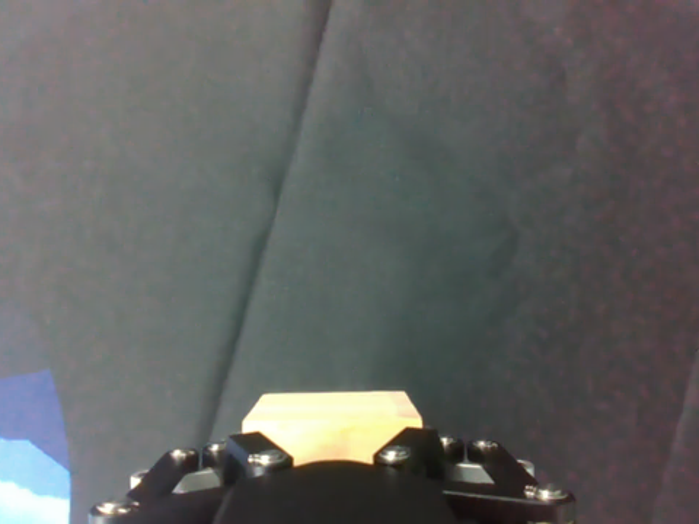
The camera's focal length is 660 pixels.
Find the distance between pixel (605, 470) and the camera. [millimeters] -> 316
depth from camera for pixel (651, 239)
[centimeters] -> 31.8
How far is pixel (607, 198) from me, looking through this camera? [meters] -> 0.320
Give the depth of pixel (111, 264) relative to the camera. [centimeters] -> 32.7
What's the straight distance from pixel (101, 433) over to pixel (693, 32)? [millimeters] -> 349
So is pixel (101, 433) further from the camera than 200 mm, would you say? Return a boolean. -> true
